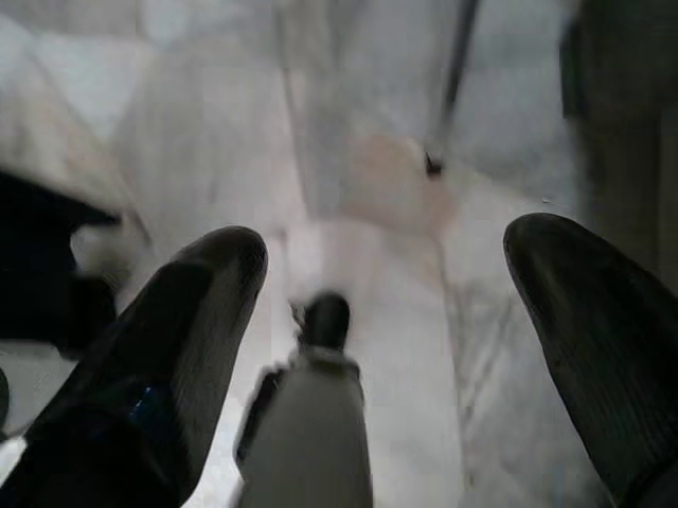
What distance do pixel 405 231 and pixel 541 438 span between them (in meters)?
0.370

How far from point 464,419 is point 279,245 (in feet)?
1.255

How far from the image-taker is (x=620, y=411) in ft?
0.212

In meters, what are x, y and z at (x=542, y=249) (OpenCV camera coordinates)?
(0.041, 0.000, 0.086)

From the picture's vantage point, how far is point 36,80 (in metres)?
0.653

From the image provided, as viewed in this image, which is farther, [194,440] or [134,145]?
[134,145]

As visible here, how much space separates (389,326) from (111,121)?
0.527 meters

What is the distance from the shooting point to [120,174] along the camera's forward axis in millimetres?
658

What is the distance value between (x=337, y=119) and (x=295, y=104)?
68 millimetres

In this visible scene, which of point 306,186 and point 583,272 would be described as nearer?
point 583,272

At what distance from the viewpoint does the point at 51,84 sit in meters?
0.654

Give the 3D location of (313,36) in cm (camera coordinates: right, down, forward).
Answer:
(-3.9, -32.2, 64.6)

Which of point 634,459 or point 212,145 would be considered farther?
point 212,145

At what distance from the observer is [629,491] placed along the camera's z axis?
6.3 cm

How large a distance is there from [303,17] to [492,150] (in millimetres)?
347

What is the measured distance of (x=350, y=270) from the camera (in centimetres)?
64.8

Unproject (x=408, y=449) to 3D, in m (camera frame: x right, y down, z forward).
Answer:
(0.105, 0.302, 0.646)

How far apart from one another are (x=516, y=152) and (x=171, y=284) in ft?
2.156

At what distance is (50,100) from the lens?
0.655 m

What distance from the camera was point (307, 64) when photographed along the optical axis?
0.648 metres

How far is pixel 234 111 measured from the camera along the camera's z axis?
0.653 meters
